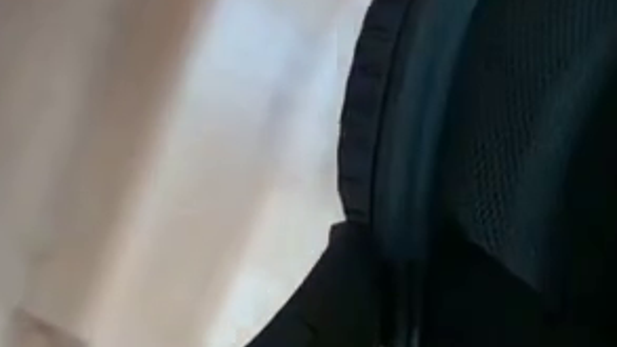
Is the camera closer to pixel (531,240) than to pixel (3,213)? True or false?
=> true
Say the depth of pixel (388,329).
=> Around 94 mm.
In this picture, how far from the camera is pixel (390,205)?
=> Around 96 mm.
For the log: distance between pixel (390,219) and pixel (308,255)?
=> Somewhere around 168 mm.
